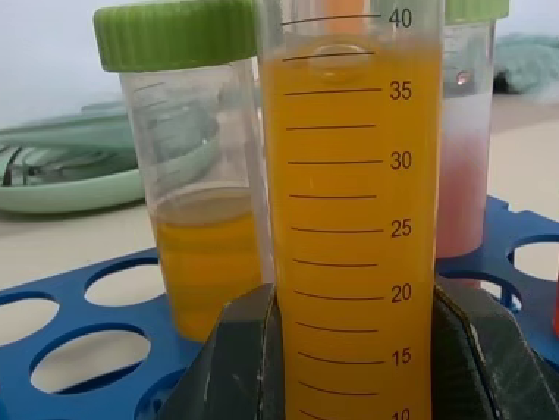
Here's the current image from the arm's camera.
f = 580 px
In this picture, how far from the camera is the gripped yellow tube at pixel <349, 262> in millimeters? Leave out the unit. 79
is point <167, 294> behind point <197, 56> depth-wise yep
